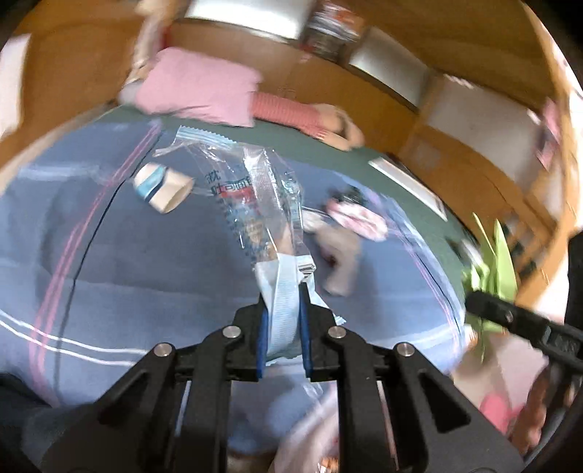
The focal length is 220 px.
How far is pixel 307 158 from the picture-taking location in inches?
29.68

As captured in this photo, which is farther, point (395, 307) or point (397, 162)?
point (397, 162)

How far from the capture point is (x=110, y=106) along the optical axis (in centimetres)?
61.2

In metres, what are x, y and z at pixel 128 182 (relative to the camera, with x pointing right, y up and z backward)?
(-0.285, 0.095, -0.333)

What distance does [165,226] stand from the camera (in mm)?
299

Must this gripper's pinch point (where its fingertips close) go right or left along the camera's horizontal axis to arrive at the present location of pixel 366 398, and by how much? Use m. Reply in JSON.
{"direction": "right", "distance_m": 0.022}

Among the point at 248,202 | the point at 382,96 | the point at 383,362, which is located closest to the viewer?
the point at 383,362

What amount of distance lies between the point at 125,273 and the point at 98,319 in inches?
2.74

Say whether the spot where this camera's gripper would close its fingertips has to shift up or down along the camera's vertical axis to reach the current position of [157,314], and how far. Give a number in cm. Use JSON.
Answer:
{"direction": "down", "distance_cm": 5.1}

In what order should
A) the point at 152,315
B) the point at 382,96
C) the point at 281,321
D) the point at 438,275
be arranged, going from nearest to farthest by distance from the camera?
the point at 281,321 → the point at 152,315 → the point at 438,275 → the point at 382,96

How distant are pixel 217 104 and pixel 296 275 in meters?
0.857

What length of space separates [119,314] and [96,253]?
9.9cm

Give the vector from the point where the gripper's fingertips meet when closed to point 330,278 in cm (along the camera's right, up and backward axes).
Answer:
(7.2, -3.2, -19.9)

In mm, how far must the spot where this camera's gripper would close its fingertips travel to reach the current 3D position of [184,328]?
141

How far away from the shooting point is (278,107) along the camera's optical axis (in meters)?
0.988

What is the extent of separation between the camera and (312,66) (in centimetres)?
113.5

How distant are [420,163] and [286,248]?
181.7 centimetres

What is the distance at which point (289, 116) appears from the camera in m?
1.019

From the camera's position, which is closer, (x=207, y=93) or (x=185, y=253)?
(x=185, y=253)

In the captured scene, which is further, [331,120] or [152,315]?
[331,120]

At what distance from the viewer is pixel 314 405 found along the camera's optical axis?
0.612 ft

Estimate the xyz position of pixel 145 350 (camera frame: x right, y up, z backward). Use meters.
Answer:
(-0.134, -0.113, -0.167)

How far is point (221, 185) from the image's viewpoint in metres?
0.114

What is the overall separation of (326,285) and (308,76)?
139.6 cm

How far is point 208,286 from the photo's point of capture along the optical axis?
257mm

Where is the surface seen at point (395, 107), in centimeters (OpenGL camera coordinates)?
(88.0, 99.4, -138.3)

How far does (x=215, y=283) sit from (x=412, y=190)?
112.9 centimetres
